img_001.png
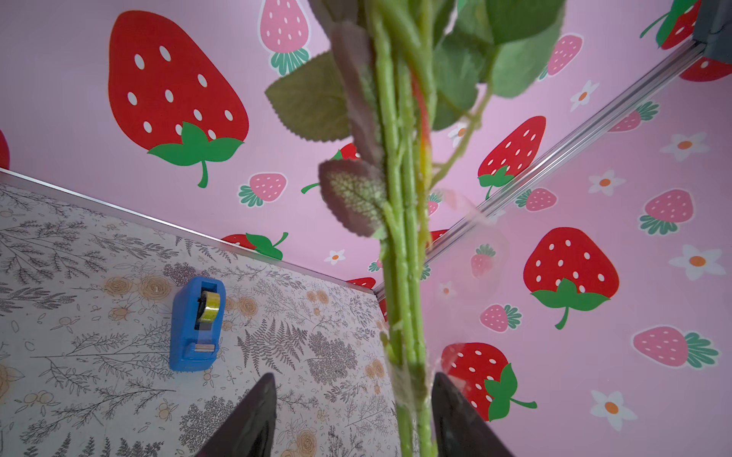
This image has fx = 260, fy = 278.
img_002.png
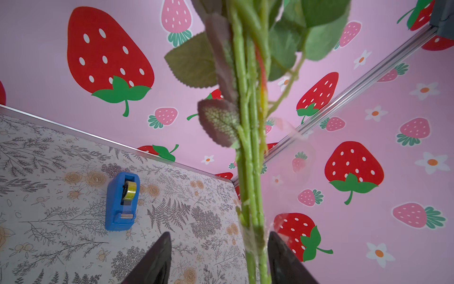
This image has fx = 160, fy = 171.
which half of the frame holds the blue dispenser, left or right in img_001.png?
left
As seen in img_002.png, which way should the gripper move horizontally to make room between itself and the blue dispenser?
right
